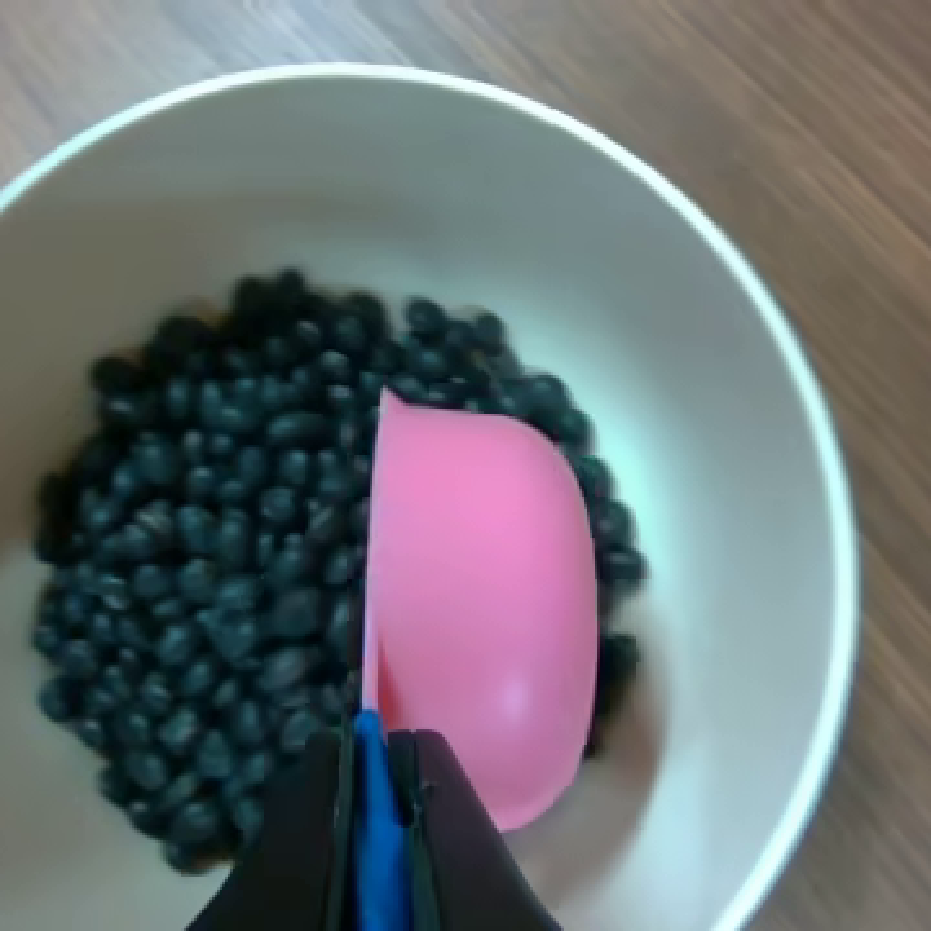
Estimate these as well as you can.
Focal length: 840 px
Give the pixel coordinates of a pink scoop. It may not be in the frame, in which case answer "missing".
column 482, row 621
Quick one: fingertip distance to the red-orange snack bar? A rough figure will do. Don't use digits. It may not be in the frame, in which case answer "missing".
missing
Does the direction the gripper faces take it within 2.5 centimetres of the black beans at column 195, row 621? It may not be in the frame, in which case answer "missing".
no
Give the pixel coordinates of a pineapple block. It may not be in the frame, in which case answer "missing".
missing
Do you see a bowl anywhere?
yes
